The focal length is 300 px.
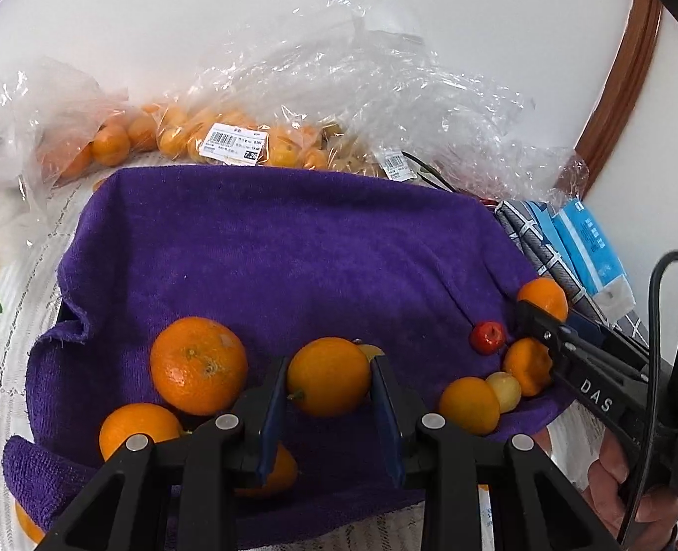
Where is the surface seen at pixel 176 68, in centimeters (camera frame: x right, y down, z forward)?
(-17.9, -23.5, 24.5)

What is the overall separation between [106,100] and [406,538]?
38.5cm

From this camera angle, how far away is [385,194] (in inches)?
9.72

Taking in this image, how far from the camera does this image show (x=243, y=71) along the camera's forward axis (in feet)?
0.863

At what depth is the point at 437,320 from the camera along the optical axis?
194 mm

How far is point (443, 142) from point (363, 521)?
0.395 metres

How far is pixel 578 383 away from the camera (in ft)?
0.349

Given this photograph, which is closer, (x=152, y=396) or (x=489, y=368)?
(x=152, y=396)

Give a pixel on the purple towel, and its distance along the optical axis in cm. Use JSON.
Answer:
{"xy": [285, 251], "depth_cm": 19.7}

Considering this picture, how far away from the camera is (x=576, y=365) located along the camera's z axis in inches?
4.40

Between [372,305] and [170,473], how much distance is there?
14.9 centimetres

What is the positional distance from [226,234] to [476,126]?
0.362 meters

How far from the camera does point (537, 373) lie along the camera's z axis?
15.8cm

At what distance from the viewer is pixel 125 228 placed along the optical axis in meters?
0.152

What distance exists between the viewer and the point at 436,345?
180 millimetres

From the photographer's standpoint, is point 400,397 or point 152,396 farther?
point 152,396

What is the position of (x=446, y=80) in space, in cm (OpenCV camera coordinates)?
(13.9, -25.1, 31.4)

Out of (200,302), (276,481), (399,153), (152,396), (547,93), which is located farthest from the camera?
(547,93)
